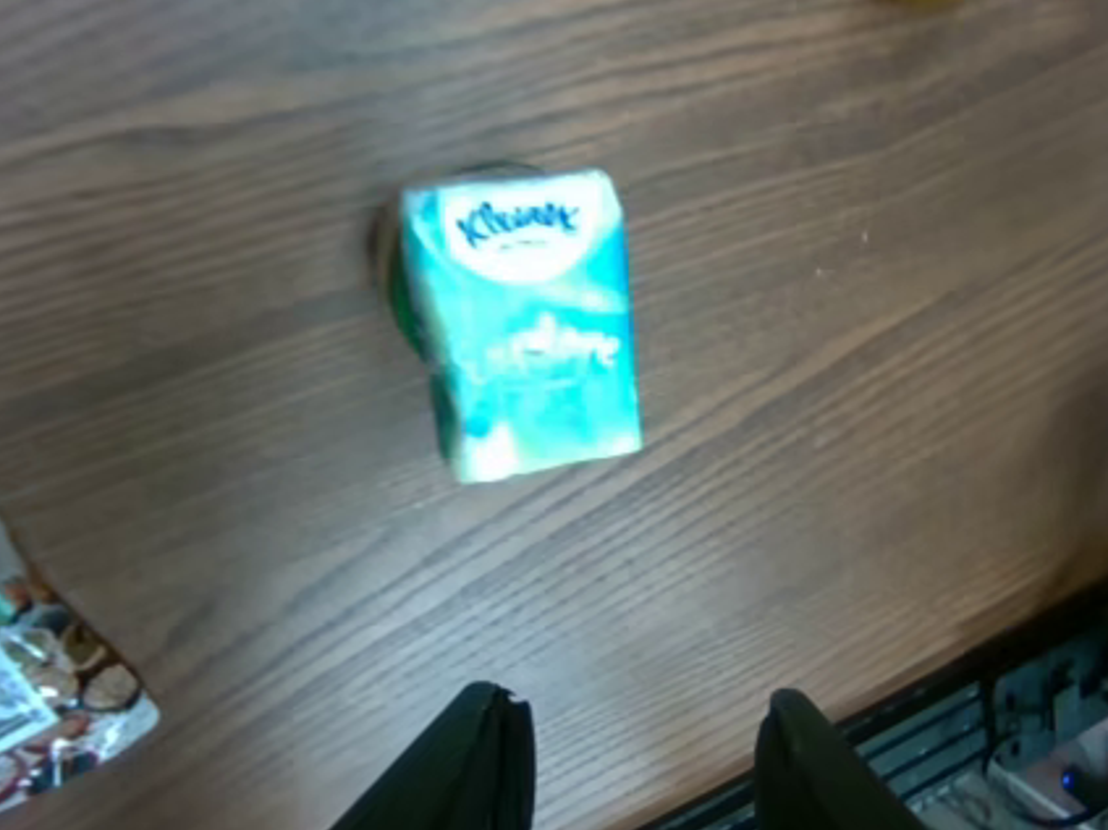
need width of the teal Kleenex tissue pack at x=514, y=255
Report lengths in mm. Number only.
54
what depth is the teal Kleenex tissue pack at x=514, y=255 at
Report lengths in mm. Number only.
204
